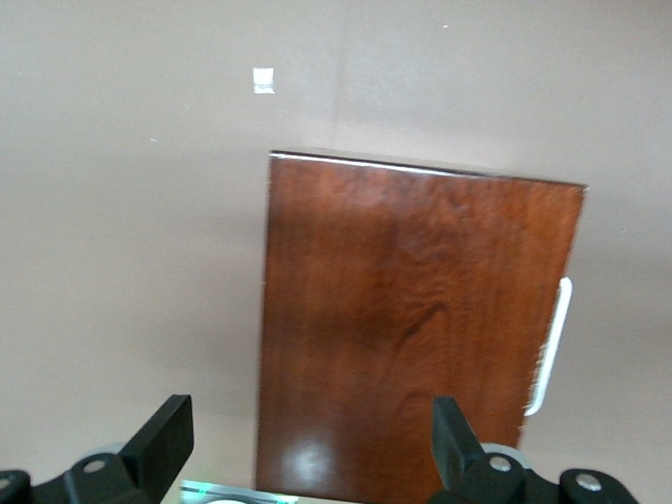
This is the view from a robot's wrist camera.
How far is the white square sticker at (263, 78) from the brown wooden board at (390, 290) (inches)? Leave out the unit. 12.9
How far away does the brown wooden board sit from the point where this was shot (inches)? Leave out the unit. 14.0
